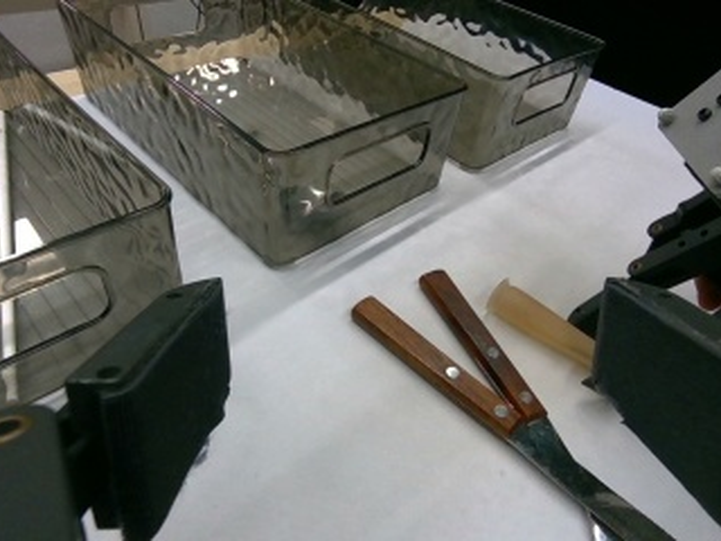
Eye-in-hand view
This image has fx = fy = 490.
depth offset the spot at pixel (x=244, y=519) relative to the spot at pixel (x=219, y=350)	91 millimetres
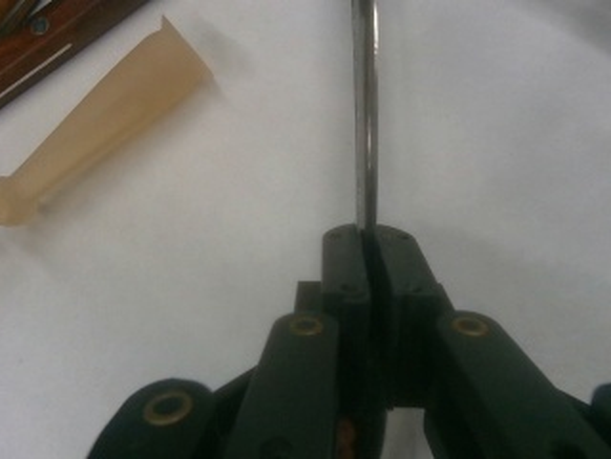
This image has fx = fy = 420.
depth offset the spot at pixel (x=52, y=373) relative to the spot at pixel (x=449, y=350)	71 millimetres
